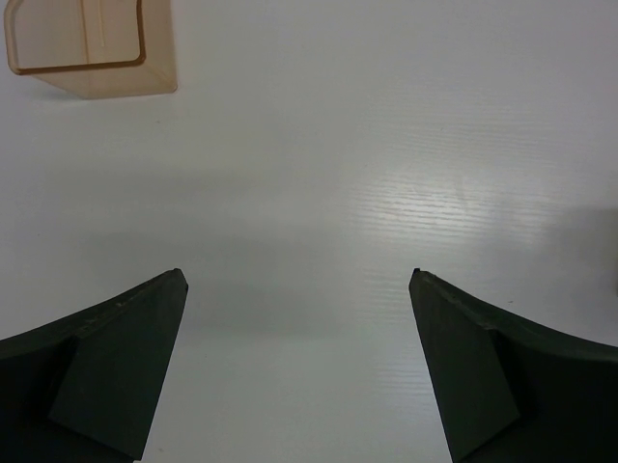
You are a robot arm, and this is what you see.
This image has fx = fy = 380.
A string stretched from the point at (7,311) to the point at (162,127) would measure 18.8 cm.
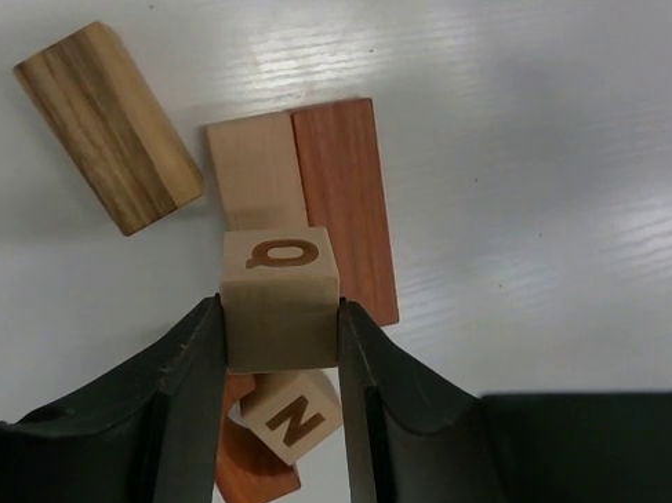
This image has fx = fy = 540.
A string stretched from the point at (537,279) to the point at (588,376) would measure 6.3 cm.
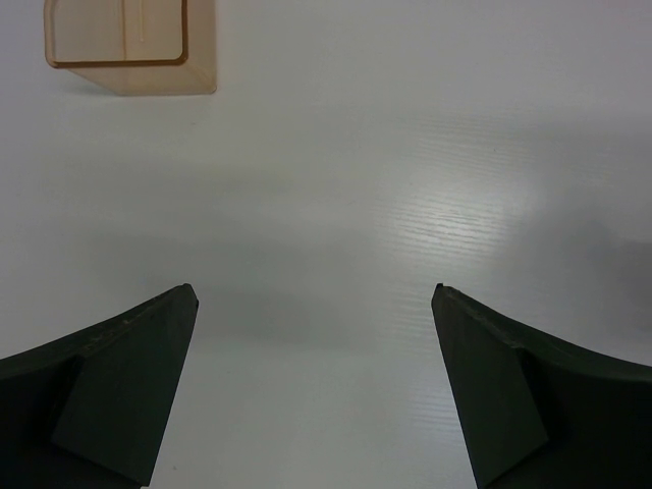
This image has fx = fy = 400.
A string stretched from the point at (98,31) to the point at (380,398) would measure 31.6 cm.
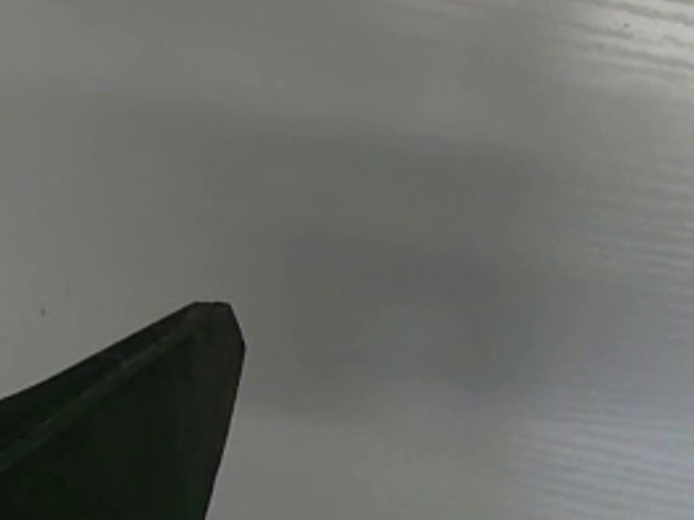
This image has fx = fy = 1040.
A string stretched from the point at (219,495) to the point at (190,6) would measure 13.8 cm.
